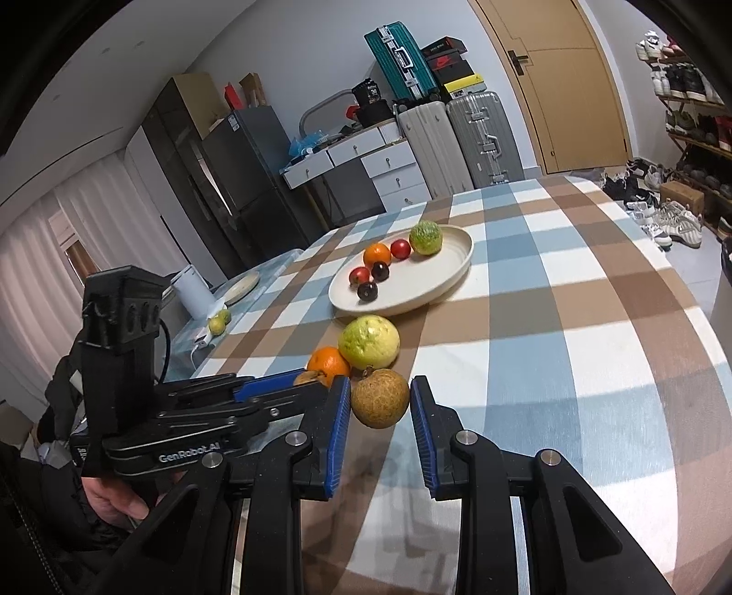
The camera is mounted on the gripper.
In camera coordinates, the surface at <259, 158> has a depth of 1.78 m.
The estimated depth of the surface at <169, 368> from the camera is 0.94 m.
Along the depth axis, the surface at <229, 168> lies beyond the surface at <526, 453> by 1.75 m.
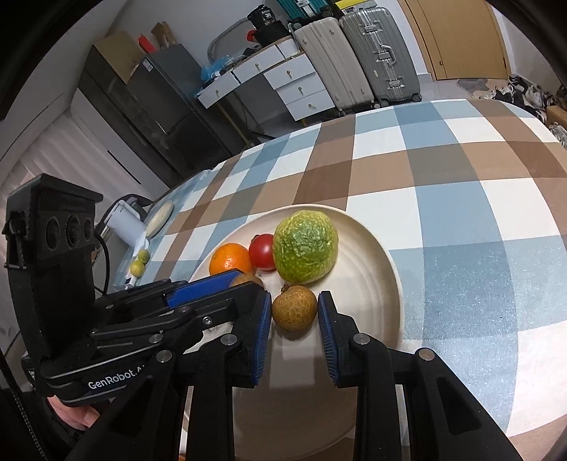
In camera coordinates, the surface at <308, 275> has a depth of 0.14 m.
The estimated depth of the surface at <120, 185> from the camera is 2.44 m.
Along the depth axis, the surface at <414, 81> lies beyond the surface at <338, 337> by 0.87 m.
